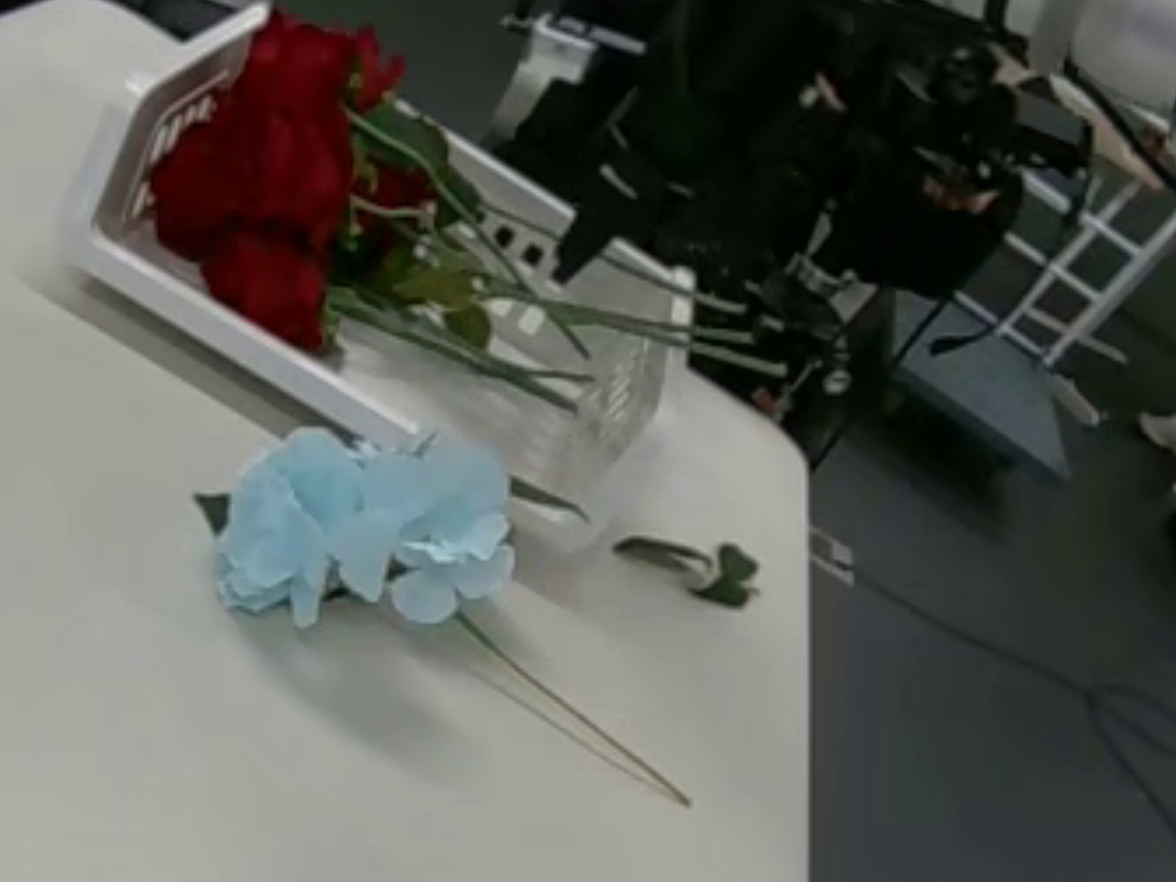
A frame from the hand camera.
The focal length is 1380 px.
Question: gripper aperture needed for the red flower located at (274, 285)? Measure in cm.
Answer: About 4.8 cm

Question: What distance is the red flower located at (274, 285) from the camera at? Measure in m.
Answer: About 0.803 m

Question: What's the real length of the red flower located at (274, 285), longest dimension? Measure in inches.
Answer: About 3.0 in

